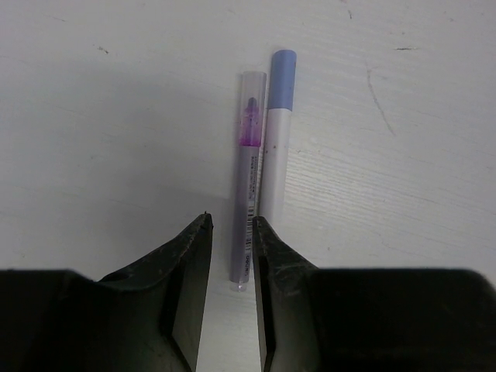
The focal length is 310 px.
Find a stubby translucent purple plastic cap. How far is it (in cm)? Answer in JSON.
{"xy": [253, 83], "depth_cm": 16.5}
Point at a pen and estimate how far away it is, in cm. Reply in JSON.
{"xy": [283, 69], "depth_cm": 16.1}
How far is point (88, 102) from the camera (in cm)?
16.4
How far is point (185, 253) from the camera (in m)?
0.10
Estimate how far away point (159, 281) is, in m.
0.07
